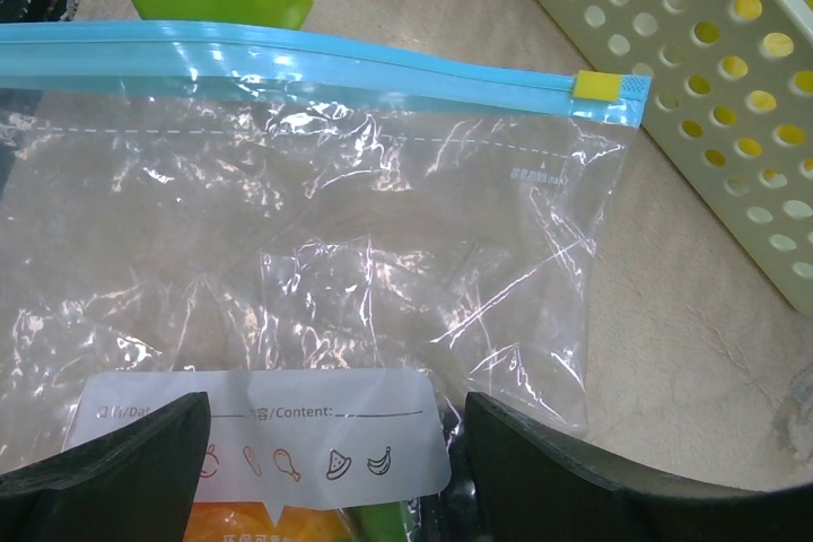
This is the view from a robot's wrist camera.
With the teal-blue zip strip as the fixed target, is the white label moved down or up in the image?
Up
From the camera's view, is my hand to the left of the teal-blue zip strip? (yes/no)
No
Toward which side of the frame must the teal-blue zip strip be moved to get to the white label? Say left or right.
Right
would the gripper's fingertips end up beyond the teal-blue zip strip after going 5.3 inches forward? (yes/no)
Yes
